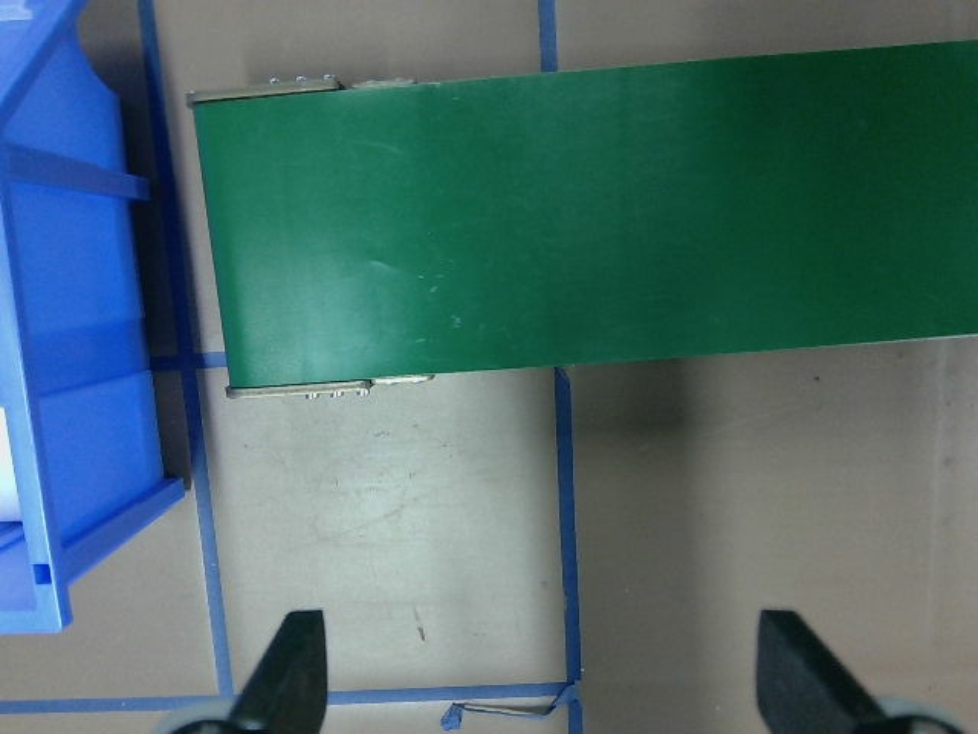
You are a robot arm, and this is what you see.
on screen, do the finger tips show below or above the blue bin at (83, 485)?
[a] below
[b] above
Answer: [a] below
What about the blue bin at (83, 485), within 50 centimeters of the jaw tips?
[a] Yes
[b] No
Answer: [a] Yes
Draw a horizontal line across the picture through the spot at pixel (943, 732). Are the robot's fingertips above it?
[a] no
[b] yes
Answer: [b] yes
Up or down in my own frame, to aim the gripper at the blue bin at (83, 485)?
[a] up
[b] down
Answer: [b] down
